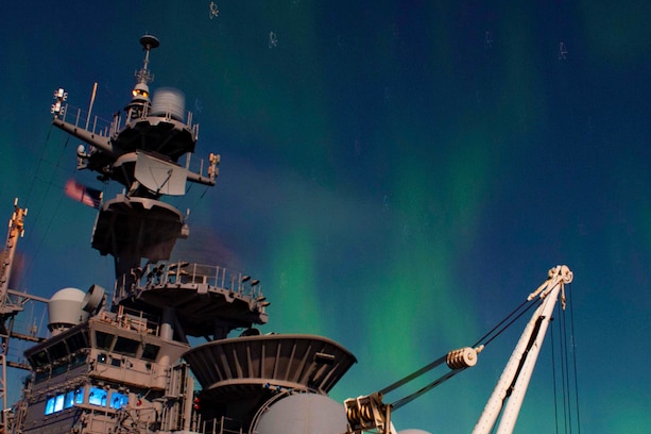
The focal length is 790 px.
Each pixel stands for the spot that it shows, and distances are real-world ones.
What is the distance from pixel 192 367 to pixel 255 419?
4.80m

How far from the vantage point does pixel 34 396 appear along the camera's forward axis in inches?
1607

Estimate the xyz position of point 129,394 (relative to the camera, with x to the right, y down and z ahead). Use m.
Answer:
(-9.27, 8.39, 37.44)

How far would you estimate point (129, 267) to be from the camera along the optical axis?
44.9 m

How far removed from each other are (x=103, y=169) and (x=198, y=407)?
1752 cm

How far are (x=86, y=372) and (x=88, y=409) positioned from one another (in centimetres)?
200

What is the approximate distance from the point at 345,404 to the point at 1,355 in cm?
4224

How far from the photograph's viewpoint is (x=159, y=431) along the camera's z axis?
114 ft

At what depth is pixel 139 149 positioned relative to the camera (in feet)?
151

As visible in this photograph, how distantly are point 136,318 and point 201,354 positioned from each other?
586cm

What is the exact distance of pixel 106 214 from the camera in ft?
149

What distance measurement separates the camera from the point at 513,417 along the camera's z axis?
27.6 m

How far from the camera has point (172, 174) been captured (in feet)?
150

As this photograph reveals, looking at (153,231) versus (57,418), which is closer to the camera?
(57,418)

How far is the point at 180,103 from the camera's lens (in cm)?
4611

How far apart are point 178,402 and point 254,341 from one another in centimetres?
457

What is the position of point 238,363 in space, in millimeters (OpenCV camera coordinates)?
(-3880, 6558, 35205)

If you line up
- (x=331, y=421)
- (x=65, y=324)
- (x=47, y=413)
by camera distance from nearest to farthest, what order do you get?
(x=331, y=421) < (x=47, y=413) < (x=65, y=324)

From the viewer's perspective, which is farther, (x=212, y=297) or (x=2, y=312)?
(x=2, y=312)

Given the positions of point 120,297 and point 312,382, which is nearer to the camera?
point 312,382

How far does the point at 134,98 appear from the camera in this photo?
46.9m

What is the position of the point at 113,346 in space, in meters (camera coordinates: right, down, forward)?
(-10.08, 6.18, 37.87)

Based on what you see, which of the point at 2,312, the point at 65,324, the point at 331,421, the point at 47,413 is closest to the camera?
the point at 331,421
